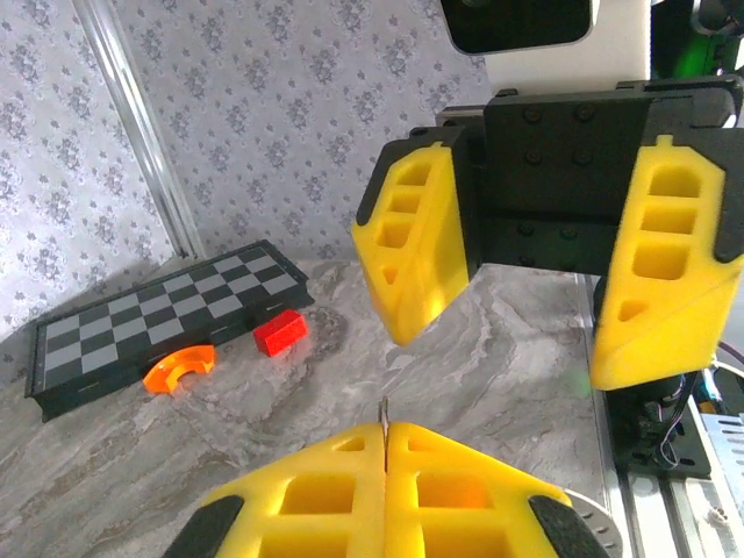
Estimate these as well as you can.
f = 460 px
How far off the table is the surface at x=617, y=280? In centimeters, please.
29.8 cm
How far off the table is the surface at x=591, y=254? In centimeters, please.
27.0 cm
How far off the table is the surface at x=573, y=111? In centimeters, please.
32.2 cm
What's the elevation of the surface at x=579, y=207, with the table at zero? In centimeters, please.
28.8 cm
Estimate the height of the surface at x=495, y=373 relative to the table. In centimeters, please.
0.0 cm
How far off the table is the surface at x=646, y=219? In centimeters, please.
30.5 cm
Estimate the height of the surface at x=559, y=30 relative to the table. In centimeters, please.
34.6 cm
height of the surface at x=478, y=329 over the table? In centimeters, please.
0.0 cm
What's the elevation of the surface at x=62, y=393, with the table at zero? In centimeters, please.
2.6 cm
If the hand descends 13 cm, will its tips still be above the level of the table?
yes
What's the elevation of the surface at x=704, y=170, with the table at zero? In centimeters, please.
31.4 cm
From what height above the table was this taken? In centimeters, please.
36.0 cm
